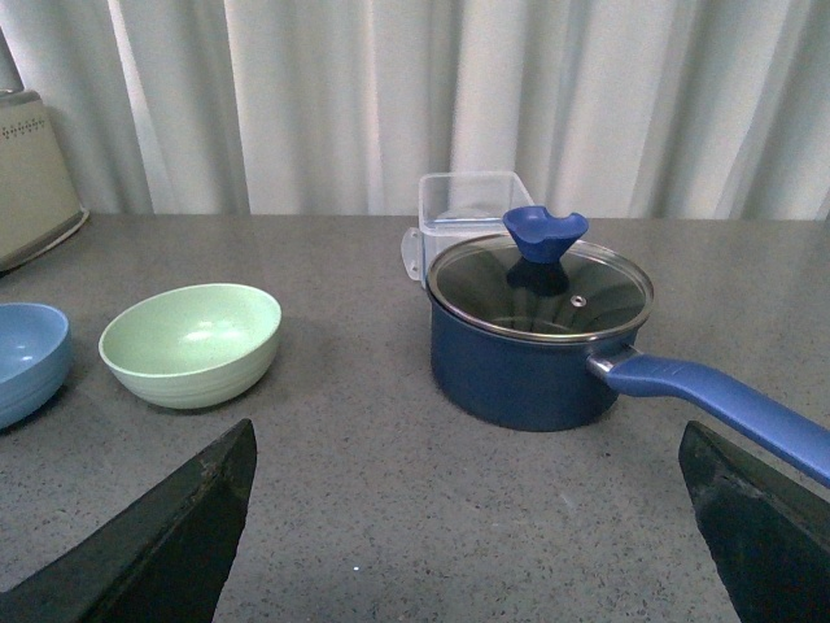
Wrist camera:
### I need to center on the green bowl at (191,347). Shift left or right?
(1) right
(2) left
(2)

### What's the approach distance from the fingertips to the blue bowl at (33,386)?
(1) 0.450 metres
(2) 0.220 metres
(2)

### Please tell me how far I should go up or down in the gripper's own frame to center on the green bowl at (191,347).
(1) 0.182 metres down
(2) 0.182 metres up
(1)

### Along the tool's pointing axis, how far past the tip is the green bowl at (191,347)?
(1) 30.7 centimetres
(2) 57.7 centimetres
(1)

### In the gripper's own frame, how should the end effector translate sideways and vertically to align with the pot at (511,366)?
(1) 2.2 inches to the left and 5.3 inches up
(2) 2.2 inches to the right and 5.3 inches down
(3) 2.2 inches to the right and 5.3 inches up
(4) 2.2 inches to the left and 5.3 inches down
(2)

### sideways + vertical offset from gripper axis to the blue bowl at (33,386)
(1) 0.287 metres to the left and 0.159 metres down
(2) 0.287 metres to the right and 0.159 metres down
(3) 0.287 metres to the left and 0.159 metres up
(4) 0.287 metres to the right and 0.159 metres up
(1)

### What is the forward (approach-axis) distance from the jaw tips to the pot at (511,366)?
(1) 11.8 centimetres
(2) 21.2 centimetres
(2)

